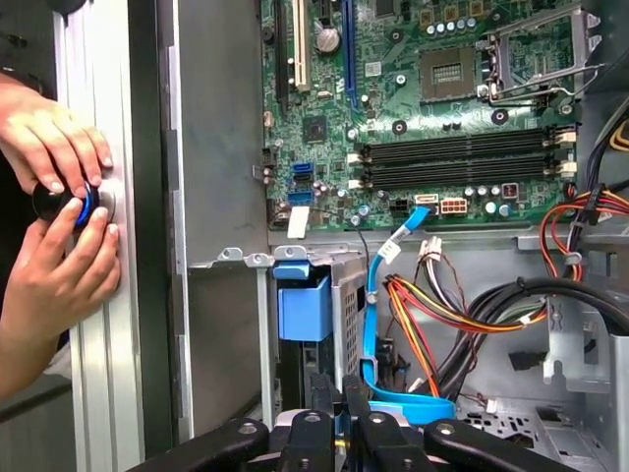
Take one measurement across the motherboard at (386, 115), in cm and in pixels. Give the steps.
True size ≈ 24.9 cm
Edges: (263, 115), (576, 115)
Size in pixels = 576 - 263 = 313 px
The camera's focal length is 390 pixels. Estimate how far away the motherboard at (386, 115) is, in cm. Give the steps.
Depth = focal length * true size / size in pixels = 390 * 24.9 / 313 = 31.0 cm
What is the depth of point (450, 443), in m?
0.099
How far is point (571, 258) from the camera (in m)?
0.255
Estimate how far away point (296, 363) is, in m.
0.202
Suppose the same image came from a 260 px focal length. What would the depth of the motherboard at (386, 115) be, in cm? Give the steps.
Depth = focal length * true size / size in pixels = 260 * 24.9 / 313 = 20.7 cm
